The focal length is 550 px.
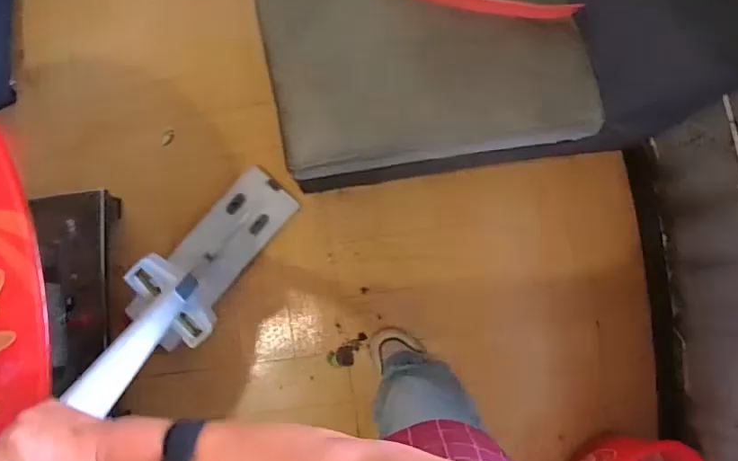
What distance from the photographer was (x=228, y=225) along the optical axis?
3.808 ft

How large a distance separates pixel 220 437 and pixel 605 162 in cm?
110.9

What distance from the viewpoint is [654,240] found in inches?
44.54

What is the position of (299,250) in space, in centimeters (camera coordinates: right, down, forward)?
(-15.1, 4.4, 119.0)

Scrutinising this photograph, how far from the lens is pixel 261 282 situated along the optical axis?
3.904 ft

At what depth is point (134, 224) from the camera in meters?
1.240

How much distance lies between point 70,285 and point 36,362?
1.677ft

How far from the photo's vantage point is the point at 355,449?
0.307 metres

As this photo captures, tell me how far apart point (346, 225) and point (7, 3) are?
3.834ft

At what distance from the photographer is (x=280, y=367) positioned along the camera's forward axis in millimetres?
1175

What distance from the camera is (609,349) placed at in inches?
45.75

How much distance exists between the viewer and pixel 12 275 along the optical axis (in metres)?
0.575

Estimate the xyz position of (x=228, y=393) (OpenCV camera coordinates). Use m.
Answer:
(-0.313, 0.368, 1.179)

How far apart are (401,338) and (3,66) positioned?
1.249 m

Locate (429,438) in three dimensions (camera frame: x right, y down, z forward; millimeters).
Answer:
(72, 228, 581)

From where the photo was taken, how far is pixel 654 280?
44.72 inches
